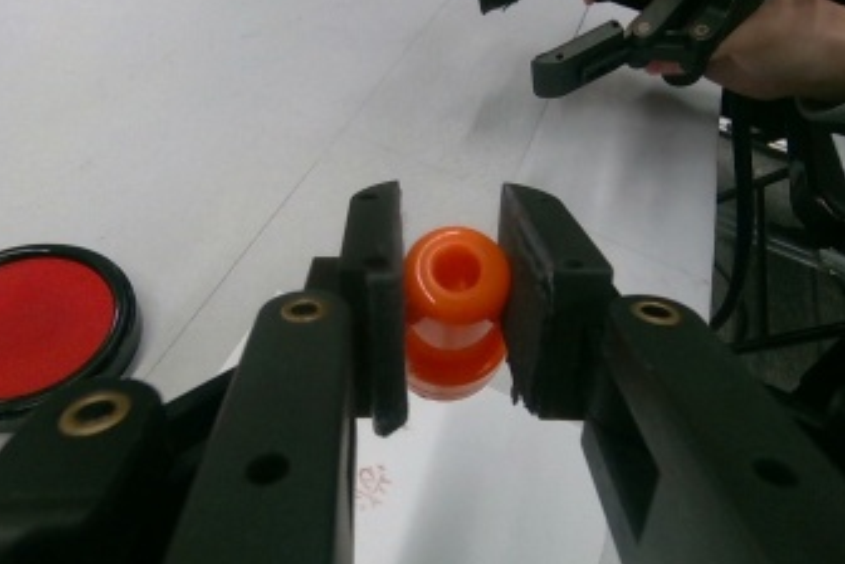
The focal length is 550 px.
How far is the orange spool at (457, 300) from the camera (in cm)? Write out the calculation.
True span ≈ 3.4 cm
Edge pixels: (457, 227), (457, 396)
Apparent span = 396 − 227 = 169 px
Distance from the camera = focal length × true span ÷ apparent span = 550 × 3.4 ÷ 169 = 11.1 cm
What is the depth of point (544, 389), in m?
0.09
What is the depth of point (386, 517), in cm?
17.7
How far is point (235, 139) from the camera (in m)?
0.27
